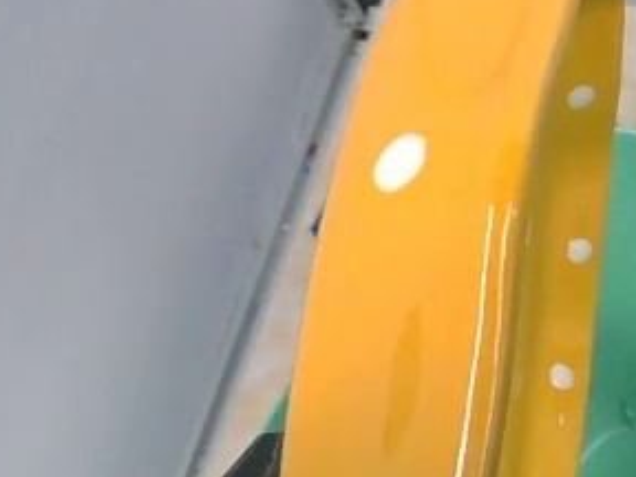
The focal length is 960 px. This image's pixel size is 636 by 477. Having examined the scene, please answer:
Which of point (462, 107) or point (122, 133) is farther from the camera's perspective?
point (122, 133)

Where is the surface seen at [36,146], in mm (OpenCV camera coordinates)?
(-145, -46, 509)

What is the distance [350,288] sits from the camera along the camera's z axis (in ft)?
0.334

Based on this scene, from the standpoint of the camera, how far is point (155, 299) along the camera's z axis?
1.991ft

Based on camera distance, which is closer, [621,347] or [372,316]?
[372,316]

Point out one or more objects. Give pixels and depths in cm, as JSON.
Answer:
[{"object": "plate", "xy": [467, 188], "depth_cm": 9.8}]

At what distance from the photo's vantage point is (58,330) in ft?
1.764

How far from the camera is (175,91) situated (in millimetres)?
603

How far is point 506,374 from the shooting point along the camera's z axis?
0.314 feet

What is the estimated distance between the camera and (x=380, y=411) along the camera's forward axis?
96mm

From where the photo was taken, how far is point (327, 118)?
2.363 feet

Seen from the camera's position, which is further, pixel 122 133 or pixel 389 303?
pixel 122 133

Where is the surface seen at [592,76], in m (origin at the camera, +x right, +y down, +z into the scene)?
(0.049, -0.028, 0.170)

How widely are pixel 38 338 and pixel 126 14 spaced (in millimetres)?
188

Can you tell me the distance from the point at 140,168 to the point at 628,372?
0.305 m

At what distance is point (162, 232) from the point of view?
606 mm

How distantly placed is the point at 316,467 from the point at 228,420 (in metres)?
0.518
